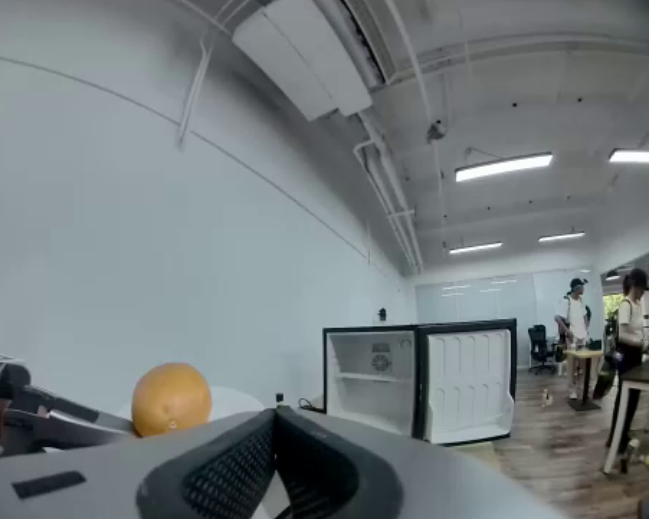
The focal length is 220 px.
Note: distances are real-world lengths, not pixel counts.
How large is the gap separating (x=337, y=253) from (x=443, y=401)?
147.5cm

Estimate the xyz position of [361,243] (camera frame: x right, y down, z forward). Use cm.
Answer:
(45.6, -19.5, 270.8)

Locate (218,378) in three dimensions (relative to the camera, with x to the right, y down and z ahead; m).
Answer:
(-0.397, 0.452, 0.678)

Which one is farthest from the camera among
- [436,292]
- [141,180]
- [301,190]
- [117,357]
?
[436,292]

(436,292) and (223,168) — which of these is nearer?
(223,168)

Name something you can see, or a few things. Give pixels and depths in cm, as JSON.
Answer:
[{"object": "orange", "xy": [171, 398], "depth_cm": 11.8}]

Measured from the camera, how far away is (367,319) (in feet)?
7.849

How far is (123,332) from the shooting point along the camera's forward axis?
43.0 centimetres

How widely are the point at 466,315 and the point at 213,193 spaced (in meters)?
5.218

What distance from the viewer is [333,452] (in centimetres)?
6.1

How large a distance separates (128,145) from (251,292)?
773 millimetres

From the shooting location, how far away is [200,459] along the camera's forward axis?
0.146ft

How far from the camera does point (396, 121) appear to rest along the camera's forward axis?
2500 millimetres

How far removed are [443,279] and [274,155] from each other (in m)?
4.742

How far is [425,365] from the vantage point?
2.164ft

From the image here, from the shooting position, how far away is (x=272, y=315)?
1048mm

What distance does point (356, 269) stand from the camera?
7.689 feet

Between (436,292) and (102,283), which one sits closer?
(102,283)
